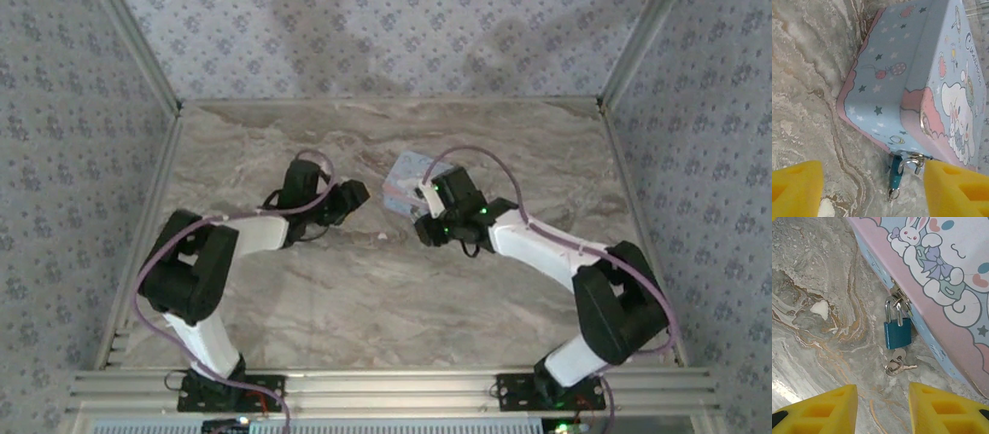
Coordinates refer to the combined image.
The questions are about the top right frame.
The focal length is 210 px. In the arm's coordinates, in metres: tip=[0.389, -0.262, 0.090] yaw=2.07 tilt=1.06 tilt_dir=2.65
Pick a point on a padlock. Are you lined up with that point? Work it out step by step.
Padlock: at (896, 173)
Spot straight below the gripper: (776, 149)
Gap right in the picture ≈ 0.127 m
Gap up in the picture ≈ -0.047 m
Picture right, in the arm's axes = (cos(yaw), sin(yaw)) = (cos(2.07), sin(2.07)) = (-0.479, 0.878)
Picture up, in the arm's axes = (-sin(yaw), cos(yaw)) = (-0.878, -0.479)
Move = gap right × picture right + gap up × picture up = 0.127 × (-0.479, 0.878) + (-0.047) × (-0.878, -0.479) = (-0.020, 0.134) m
Target = tip + move = (0.389, -0.262) + (-0.020, 0.134) = (0.369, -0.128) m
Length of the move = √((-0.020)² + 0.134²) = 0.135 m
Lined up (within 0.02 m)? 0.135 ≥ 0.02, so no
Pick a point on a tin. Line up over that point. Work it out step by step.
Tin: at (922, 70)
Spot straight below the gripper: (776, 149)
Gap right in the picture ≈ 0.058 m
Gap up in the picture ≈ 0.050 m
Picture right, in the arm's axes = (cos(yaw), sin(yaw)) = (cos(2.07), sin(2.07)) = (-0.479, 0.878)
Picture up, in the arm's axes = (-sin(yaw), cos(yaw)) = (-0.878, -0.479)
Move = gap right × picture right + gap up × picture up = 0.058 × (-0.479, 0.878) + 0.050 × (-0.878, -0.479) = (-0.072, 0.027) m
Target = tip + move = (0.389, -0.262) + (-0.072, 0.027) = (0.317, -0.235) m
Length of the move = √((-0.072)² + 0.027²) = 0.077 m
Already lined up (within 0.02 m)? 0.077 ≥ 0.02, so no
